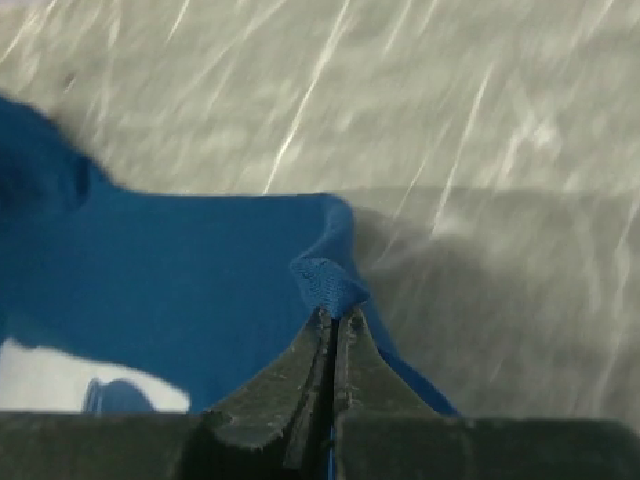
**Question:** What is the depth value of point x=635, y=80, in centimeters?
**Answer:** 26.5 centimeters

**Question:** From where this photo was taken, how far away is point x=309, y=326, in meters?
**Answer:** 0.127 meters

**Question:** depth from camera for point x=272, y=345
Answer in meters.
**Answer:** 0.321 meters

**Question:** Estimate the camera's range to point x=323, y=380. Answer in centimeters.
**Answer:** 9.6 centimeters

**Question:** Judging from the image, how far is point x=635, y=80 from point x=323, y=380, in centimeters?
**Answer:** 25.6 centimeters

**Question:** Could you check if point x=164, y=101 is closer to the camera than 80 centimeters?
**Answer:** Yes

